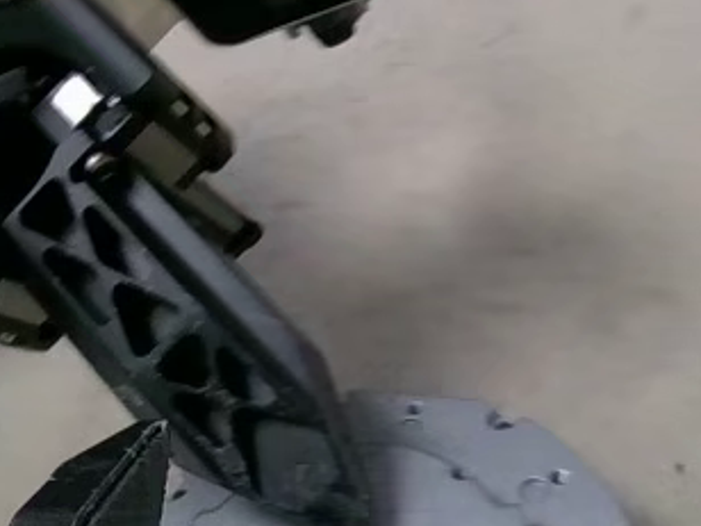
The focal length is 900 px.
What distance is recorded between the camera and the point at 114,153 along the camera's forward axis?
133 millimetres

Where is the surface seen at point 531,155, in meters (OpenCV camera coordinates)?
(0.050, -0.030, 0.252)

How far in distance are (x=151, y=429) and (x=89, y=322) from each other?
0.120 feet

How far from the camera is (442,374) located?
0.193 metres

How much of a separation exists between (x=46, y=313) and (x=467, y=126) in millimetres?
162

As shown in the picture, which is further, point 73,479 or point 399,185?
point 399,185

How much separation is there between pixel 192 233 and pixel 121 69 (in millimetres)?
28

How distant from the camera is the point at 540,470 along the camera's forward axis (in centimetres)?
13.5

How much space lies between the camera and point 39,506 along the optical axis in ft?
0.268

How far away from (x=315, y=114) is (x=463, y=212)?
76 mm

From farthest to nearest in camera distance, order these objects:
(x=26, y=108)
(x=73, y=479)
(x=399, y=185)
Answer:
(x=399, y=185) > (x=26, y=108) > (x=73, y=479)

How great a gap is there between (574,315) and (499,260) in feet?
0.089

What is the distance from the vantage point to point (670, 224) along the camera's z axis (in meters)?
0.217

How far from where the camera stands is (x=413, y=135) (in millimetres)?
273

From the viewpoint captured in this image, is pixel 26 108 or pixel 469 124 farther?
pixel 469 124

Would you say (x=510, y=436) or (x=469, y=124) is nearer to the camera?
(x=510, y=436)

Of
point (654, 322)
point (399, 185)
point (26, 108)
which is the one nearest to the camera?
point (26, 108)

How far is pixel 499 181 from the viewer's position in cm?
24.6

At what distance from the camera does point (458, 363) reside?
0.195 metres

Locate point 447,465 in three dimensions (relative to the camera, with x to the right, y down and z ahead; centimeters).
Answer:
(1.5, 3.1, 13.7)

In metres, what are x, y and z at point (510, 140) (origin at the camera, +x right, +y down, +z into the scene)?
(0.046, -0.035, 0.260)

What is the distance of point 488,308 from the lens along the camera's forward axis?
8.11 inches
